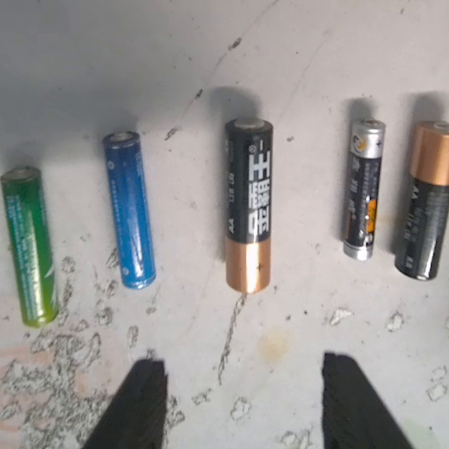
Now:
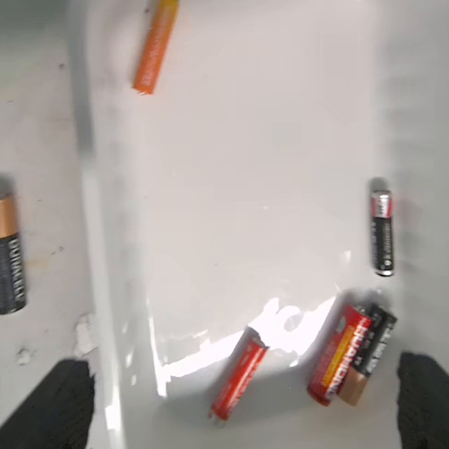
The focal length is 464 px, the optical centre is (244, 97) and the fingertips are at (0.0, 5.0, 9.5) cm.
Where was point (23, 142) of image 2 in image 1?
out of view
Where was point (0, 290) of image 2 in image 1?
[421, 250]
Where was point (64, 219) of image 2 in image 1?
out of view
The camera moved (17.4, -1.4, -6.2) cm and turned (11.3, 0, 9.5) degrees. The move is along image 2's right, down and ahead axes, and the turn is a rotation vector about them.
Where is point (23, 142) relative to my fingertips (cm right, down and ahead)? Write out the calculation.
Match in image 1: out of view, so can't triangulate
Estimated depth: about 21.2 cm
Right of the camera: about -10.1 cm
Down from the camera: about 1.9 cm
Offset = (right, down, depth) - fingertips = (-10.1, 1.9, 21.2) - (0.0, 5.0, 9.5) = (-10.1, -3.1, 11.7) cm
Would the fingertips close on that exact spot? no
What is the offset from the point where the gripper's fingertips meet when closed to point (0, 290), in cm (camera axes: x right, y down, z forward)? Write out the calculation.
Match in image 1: (421, 250)
Lens distortion: small
Without the rotation = (421, 250) rotated by (-11.3, 0, -9.5) degrees = (469, 324)
Shift in x = 469 - 0 = 469 px
Pixels from centre = 469 - 244 = 225 px
Depth = (focal length * move right - pixels from centre * move ahead) / shift = (464 * 17.4 - 225 * (-6.2)) / 469 = (8073.6 - (-1395)) / 469 = 9468.6 / 469 = 20.2 cm
Right of the camera: about -10.6 cm
Down from the camera: about 7.8 cm
Offset = (right, down, depth) - fingertips = (-10.6, 7.8, 20.2) - (0.0, 5.0, 9.5) = (-10.6, 2.8, 10.7) cm
Would the fingertips close on that exact spot? no
